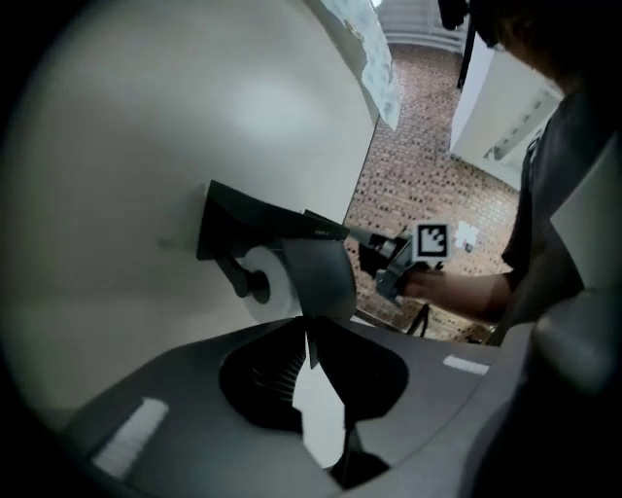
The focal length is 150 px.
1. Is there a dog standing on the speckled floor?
No, there is no dog on the floor.
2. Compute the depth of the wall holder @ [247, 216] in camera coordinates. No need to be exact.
94 mm
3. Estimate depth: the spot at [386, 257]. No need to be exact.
251 mm
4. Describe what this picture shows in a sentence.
A wide-angle gripper camera view shows a black holder with a white roll on a pale wall, dark gripper jaws in front, and a person's arm holding a device with a square black-and-white marker above a speckled floor.
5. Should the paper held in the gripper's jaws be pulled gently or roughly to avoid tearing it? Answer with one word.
Gently
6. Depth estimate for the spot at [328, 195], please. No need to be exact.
340 mm
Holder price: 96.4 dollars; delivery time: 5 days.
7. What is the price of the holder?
96.4 dollars
